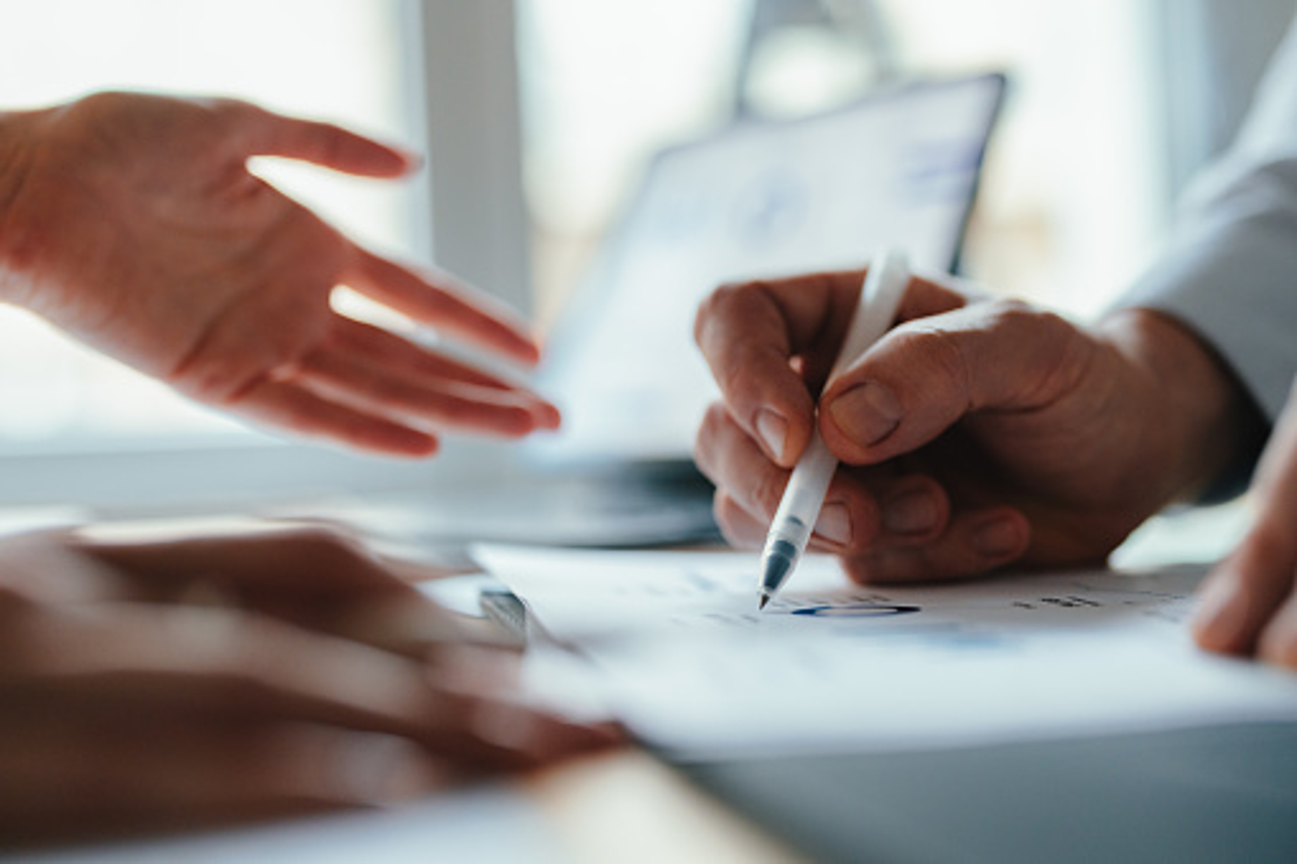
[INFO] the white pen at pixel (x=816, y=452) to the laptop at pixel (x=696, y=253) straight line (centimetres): 43
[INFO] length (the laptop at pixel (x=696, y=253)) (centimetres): 37
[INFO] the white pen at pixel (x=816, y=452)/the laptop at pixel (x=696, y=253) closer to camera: white pen
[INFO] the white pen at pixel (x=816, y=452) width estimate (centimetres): 1
